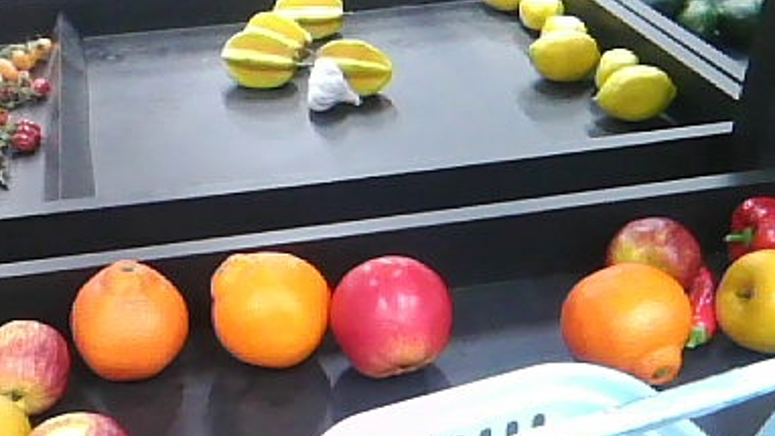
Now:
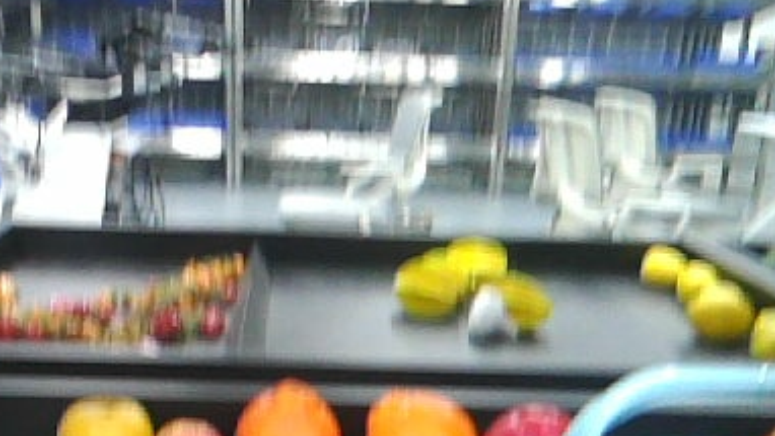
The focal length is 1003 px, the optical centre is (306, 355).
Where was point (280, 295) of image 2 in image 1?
[99, 75]
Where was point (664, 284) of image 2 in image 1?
[506, 8]
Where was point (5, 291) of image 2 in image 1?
out of view
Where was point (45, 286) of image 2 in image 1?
out of view
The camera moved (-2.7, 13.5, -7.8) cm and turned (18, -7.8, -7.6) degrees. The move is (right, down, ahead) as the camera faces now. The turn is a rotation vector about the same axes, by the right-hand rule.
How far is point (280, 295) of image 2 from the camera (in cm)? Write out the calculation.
In image 1: (99, 75)
Lens distortion: small
With the camera's turn undone = (99, 75) rotated by (-18, 7.8, 7.6) degrees = (260, 384)
Shift in y = 384 - 295 = 89 px
Pixels from centre = 384 - 355 = 29 px
Depth = (focal length * move down - pixels from centre * move ahead) / shift = (1003 * 13.5 - 29 * (-7.8)) / 89 = (13540.5 - (-226.2)) / 89 = 13766.7 / 89 = 154.7 cm
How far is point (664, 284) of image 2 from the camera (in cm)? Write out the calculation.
In image 1: (506, 8)
Lens distortion: small
With the camera's turn undone = (506, 8) rotated by (-18, 7.8, 7.6) degrees = (662, 367)
Shift in y = 367 - 284 = 83 px
Pixels from centre = 367 - 355 = 12 px
Depth = (focal length * move down - pixels from centre * move ahead) / shift = (1003 * 13.5 - 12 * (-7.8)) / 83 = (13540.5 - (-93.6)) / 83 = 13634.1 / 83 = 164.3 cm
